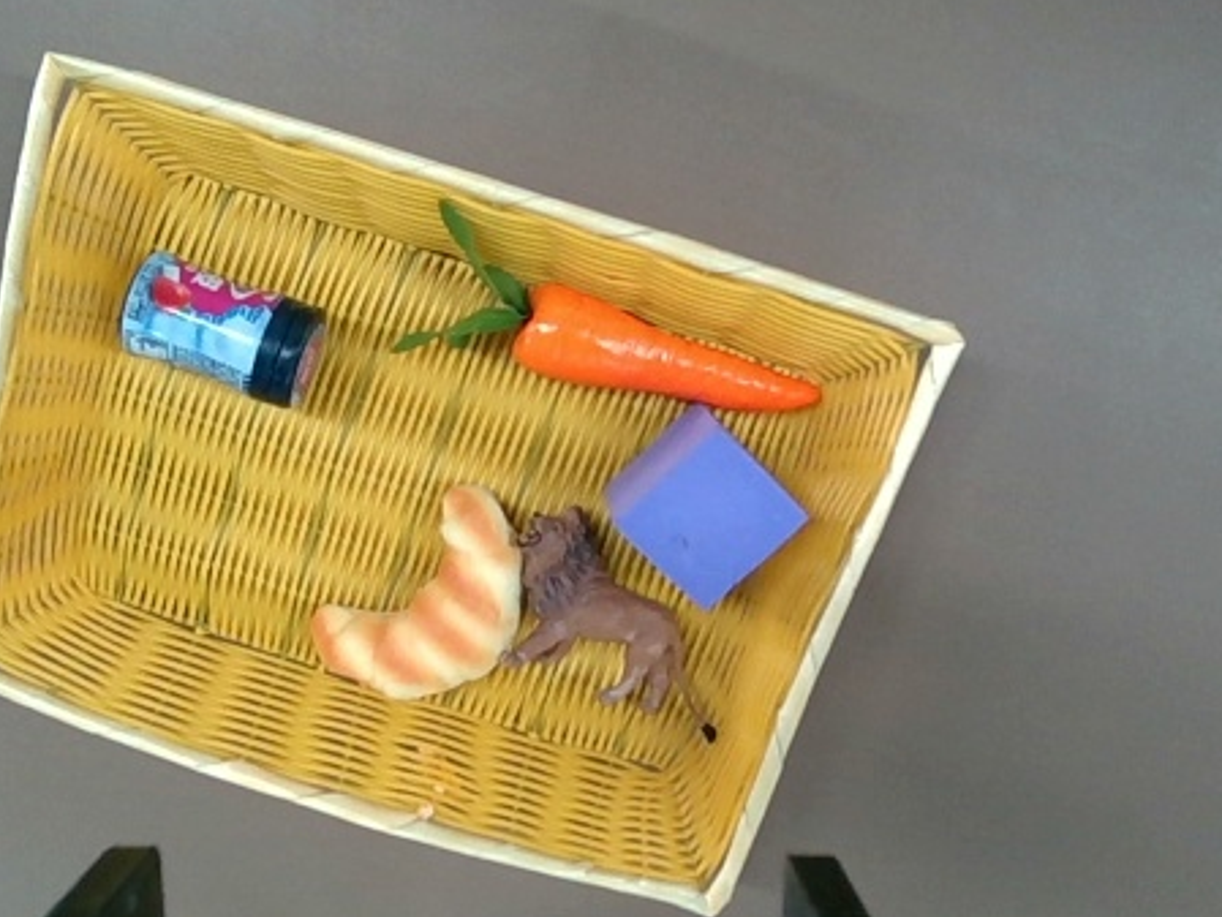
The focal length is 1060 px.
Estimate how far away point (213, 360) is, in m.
0.457
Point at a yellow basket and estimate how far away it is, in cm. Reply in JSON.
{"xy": [156, 529], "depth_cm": 52.4}
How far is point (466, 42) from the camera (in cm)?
46.8
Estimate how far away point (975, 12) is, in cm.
45.8
